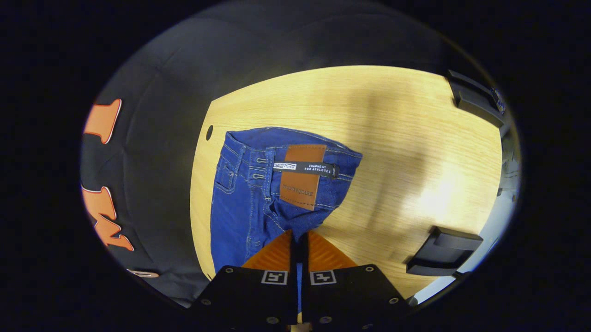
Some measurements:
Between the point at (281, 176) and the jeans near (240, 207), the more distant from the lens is the jeans near (240, 207).
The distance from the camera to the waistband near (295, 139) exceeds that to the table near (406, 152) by 8 centimeters.
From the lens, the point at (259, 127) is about 25 centimeters away.
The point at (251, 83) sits 53 centimeters from the camera.
